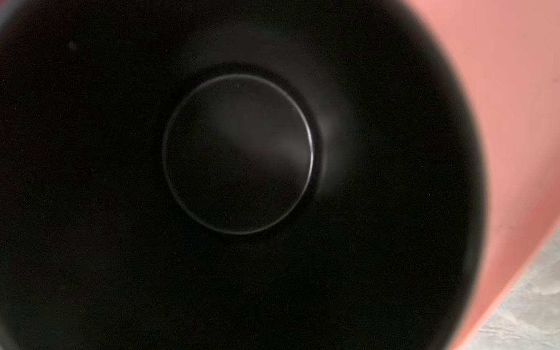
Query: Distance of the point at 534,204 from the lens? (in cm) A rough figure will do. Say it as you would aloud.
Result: Fifteen centimetres
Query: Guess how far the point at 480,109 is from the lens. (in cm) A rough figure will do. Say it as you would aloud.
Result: Fourteen centimetres
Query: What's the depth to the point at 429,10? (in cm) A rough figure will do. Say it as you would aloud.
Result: Thirteen centimetres
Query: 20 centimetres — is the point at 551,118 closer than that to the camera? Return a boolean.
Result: True
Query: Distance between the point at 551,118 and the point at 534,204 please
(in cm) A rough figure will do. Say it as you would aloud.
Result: Four centimetres
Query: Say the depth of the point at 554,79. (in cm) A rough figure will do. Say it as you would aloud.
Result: Fourteen centimetres
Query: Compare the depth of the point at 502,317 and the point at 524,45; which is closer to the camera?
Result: The point at 524,45
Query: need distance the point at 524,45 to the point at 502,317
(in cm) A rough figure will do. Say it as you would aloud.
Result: Fourteen centimetres
